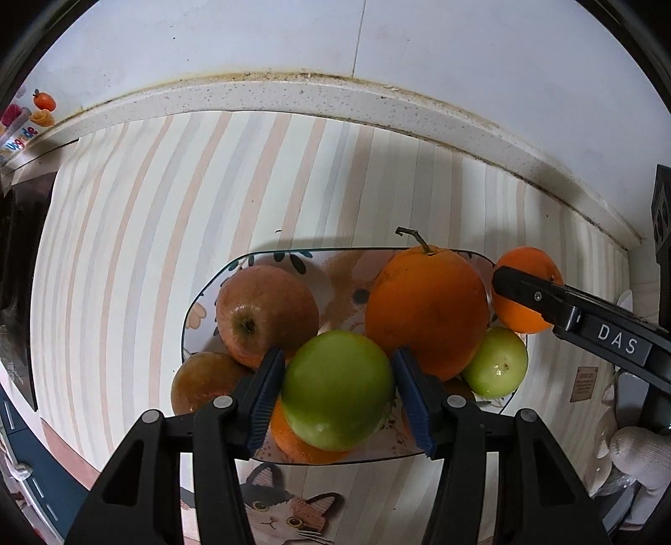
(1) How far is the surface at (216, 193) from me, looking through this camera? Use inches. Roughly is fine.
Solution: 8 inches
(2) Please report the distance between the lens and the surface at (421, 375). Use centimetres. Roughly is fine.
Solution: 9 centimetres
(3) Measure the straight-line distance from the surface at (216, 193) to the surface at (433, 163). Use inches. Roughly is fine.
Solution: 8 inches
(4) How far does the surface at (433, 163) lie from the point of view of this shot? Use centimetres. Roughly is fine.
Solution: 22 centimetres
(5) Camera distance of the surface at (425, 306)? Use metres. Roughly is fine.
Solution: 0.12 metres
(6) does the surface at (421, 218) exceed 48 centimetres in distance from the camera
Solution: nope
